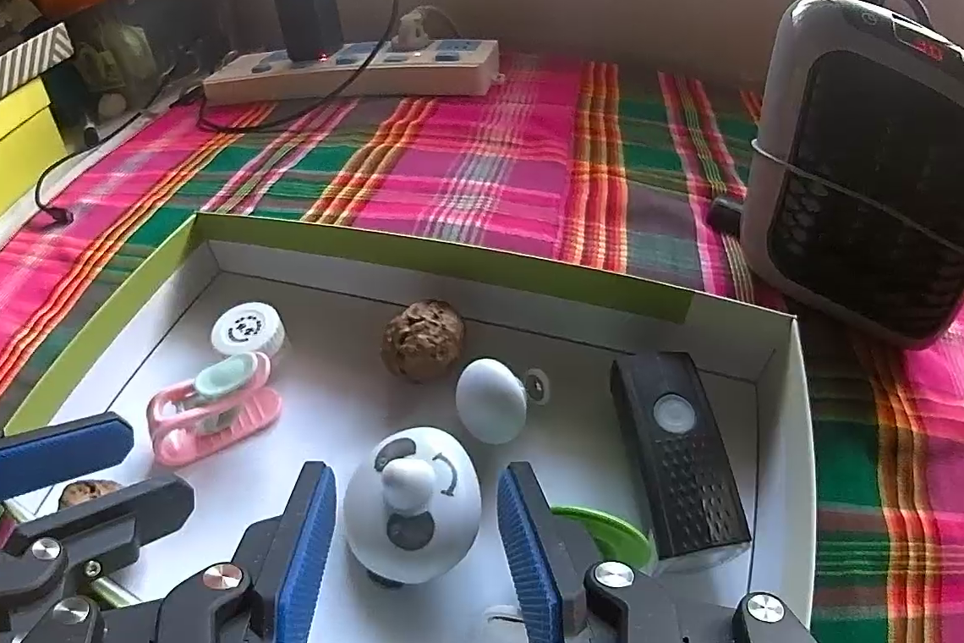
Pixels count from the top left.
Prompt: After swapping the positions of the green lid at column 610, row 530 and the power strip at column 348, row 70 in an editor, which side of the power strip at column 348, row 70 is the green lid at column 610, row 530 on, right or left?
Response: left

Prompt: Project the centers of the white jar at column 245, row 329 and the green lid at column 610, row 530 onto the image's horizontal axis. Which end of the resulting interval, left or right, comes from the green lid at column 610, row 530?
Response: right

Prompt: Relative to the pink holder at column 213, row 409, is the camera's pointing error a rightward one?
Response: yes

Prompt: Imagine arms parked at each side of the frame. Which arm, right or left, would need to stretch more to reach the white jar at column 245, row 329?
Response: right

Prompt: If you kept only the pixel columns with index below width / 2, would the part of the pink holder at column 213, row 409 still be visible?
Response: yes

